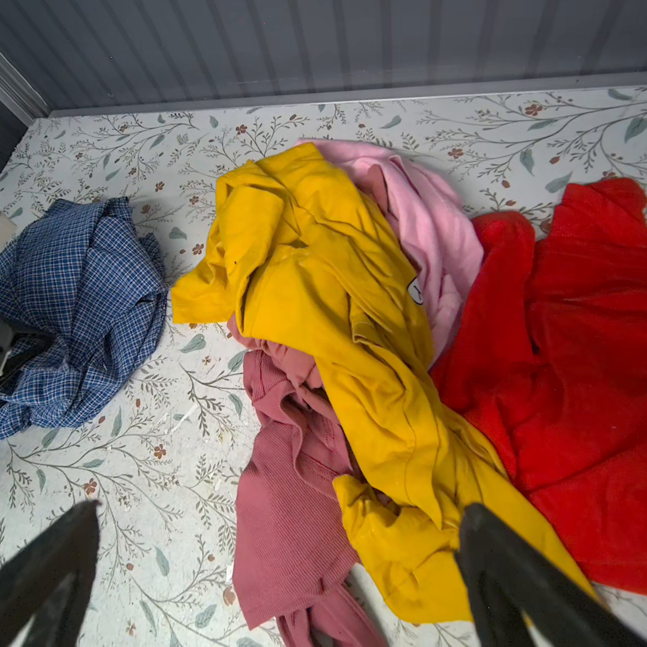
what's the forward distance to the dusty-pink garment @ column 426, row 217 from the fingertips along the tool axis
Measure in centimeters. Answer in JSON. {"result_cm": 26.3}
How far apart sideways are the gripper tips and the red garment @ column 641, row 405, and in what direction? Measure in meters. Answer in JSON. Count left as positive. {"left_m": -0.229}
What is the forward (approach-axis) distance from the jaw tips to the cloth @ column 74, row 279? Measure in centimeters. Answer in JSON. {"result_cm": 32.0}
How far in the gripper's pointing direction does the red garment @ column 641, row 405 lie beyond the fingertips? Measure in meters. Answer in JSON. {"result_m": 0.115}
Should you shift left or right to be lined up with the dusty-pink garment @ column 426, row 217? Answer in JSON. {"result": "right"}
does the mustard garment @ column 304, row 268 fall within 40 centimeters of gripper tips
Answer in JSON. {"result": true}
